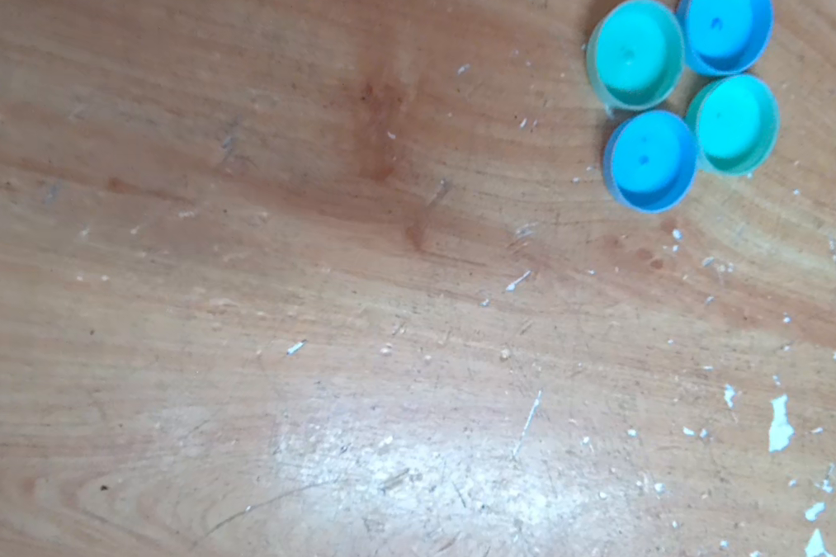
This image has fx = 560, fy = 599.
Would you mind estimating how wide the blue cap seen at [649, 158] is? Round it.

roughly 0.03 m

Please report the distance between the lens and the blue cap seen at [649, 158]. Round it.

Around 0.16 m.

